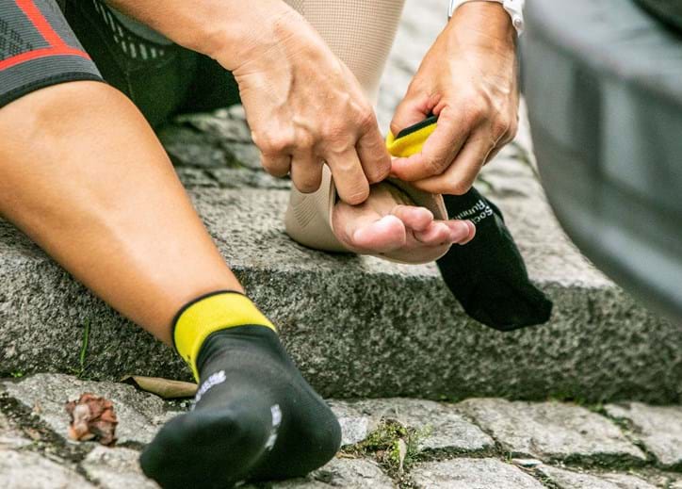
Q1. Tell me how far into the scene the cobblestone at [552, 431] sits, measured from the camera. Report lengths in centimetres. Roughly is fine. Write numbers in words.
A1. One hundred eight centimetres

